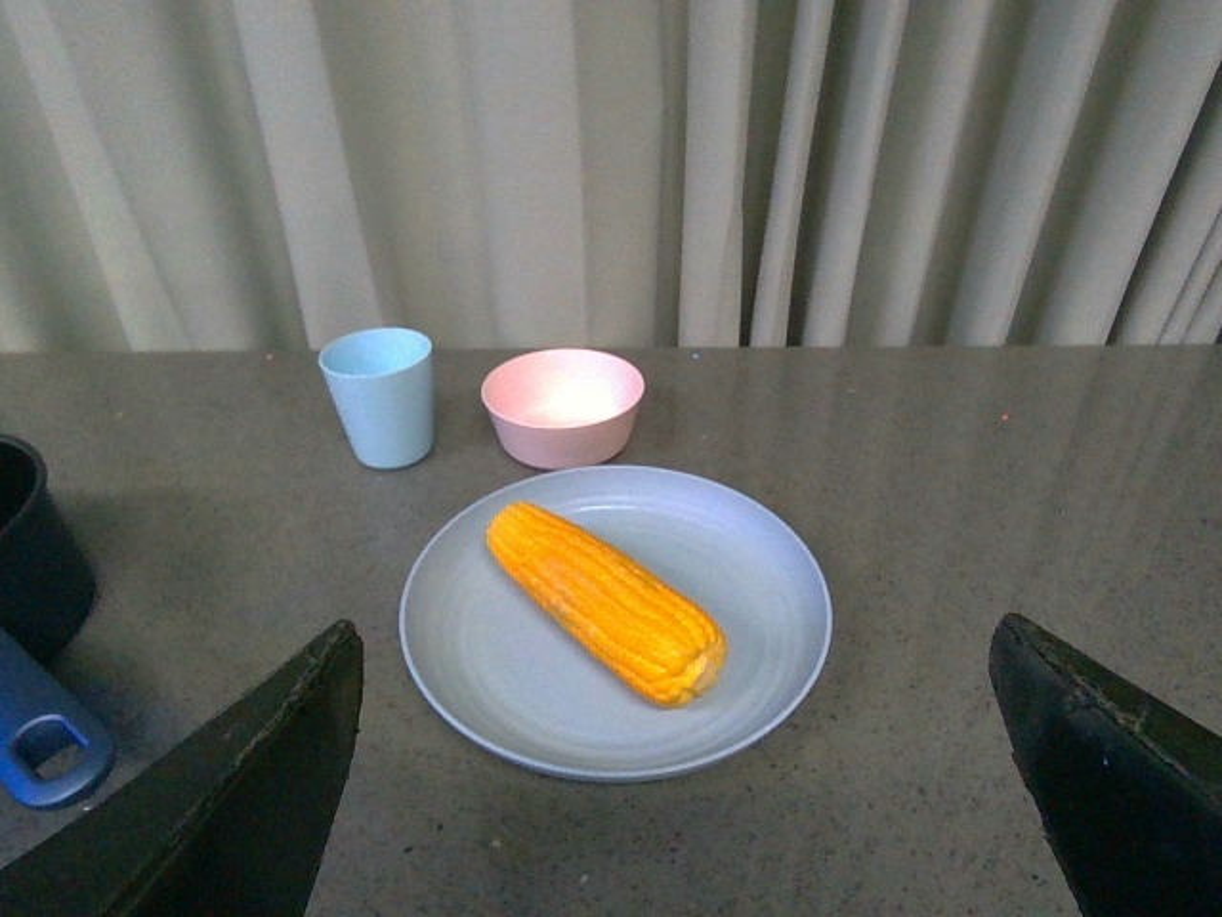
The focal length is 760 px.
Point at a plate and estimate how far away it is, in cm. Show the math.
Position in the image: (493, 663)
Opposite edges: (400, 623), (831, 623)
Size in pixels = 831 − 400 = 431 px
Real size ≈ 21.4 cm
Depth = focal length × real size ÷ size in pixels = 760 × 21.4 ÷ 431 = 37.7 cm
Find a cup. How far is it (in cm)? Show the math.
Position in the image: (396, 352)
Opposite edges: (373, 330), (381, 469)
Size in pixels = √((381 − 373)² + (469 − 330)²) = 139 px
Real size ≈ 10.3 cm
Depth = focal length × real size ÷ size in pixels = 760 × 10.3 ÷ 139 = 56.3 cm
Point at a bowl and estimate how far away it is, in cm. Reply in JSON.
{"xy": [562, 405], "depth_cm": 60.5}
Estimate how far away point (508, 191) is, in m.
0.629
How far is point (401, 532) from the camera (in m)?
0.485
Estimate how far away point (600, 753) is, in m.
0.341
